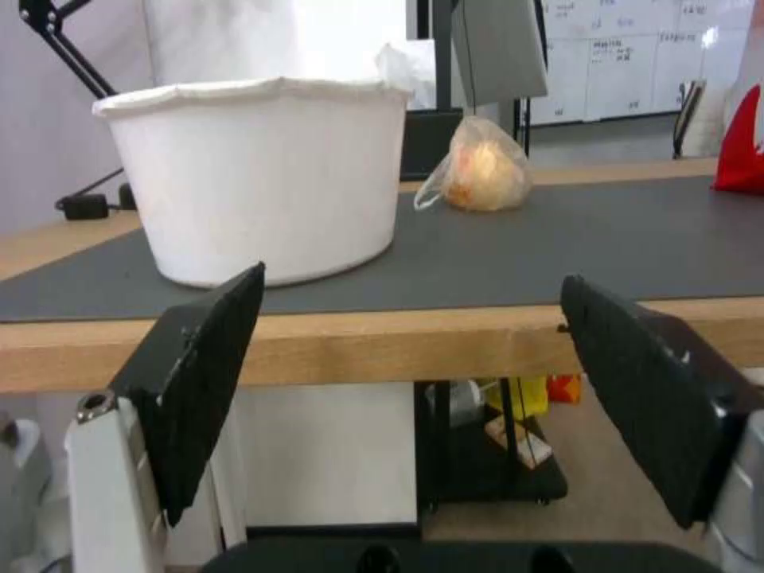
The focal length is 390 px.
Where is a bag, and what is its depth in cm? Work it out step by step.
Position in the image: (484, 173)
Edge pixels: (443, 159), (518, 206)
Size in pixels = sqrt((518 - 443)**2 + (206 - 159)**2) = 89 px
Real size ~ 9.4 cm
Distance from the camera = focal length * real size / size in pixels = 390 * 9.4 / 89 = 41.2 cm
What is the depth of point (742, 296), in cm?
21.3
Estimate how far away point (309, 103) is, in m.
0.226
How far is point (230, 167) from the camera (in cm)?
22.6
